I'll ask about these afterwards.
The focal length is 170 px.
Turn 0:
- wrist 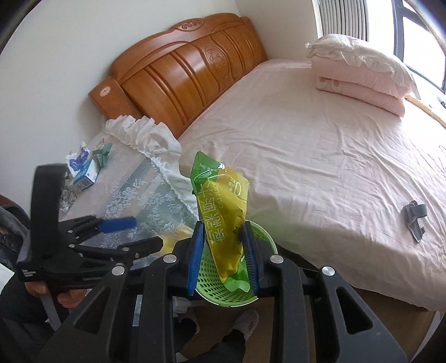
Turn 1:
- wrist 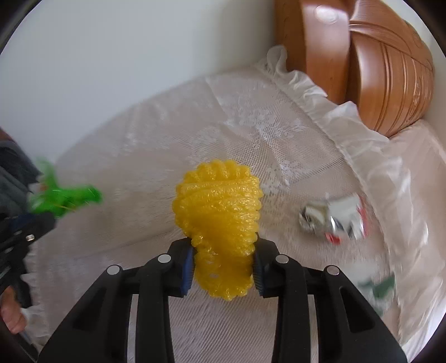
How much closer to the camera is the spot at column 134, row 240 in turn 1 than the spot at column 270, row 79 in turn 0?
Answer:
87.5 cm
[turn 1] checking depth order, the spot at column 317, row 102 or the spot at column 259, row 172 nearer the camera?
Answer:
the spot at column 259, row 172
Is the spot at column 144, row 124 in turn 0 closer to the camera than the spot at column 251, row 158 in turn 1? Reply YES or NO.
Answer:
NO
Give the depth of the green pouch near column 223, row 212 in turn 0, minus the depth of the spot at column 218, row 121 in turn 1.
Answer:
-9.0 cm
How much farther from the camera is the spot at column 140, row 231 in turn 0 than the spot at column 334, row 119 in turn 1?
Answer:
20.6 cm
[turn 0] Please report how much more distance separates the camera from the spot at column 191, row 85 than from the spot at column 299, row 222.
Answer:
37.0 cm
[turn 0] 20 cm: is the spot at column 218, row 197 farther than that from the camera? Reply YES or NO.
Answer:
NO
